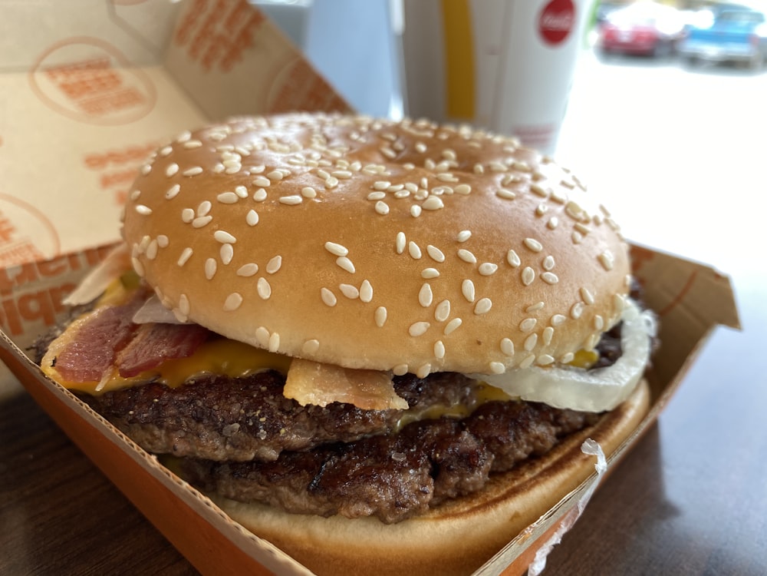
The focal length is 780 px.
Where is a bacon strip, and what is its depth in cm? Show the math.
Location: (159, 346)
Opposite edges: (116, 363), (206, 329)
Apparent size = sqrt((206 - 116)^2 + (363 - 329)^2) = 96 px
Physical size ≈ 2.0 cm
Distance = focal length * physical size / apparent size = 780 * 2.0 / 96 = 16.2 cm
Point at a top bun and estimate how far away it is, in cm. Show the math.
Location: (376, 244)
Opposite edges: (127, 210), (626, 275)
Apparent size = sqrt((626 - 127)^2 + (275 - 210)^2) = 503 px
Physical size ≈ 10.1 cm
Distance = focal length * physical size / apparent size = 780 * 10.1 / 503 = 15.7 cm
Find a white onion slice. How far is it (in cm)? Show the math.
Location: (582, 379)
Opposite edges: (511, 395), (650, 349)
Apparent size = sqrt((650 - 511)^2 + (395 - 349)^2) = 146 px
Physical size ≈ 3.3 cm
Distance = focal length * physical size / apparent size = 780 * 3.3 / 146 = 17.6 cm
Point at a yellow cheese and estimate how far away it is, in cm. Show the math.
Location: (192, 365)
Opposite edges: (64, 386), (287, 356)
Apparent size = sqrt((287 - 64)^2 + (386 - 356)^2) = 225 px
Physical size ≈ 4.6 cm
Distance = focal length * physical size / apparent size = 780 * 4.6 / 225 = 15.9 cm
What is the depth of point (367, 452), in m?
0.159
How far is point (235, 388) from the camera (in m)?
0.157
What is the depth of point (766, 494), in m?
0.185
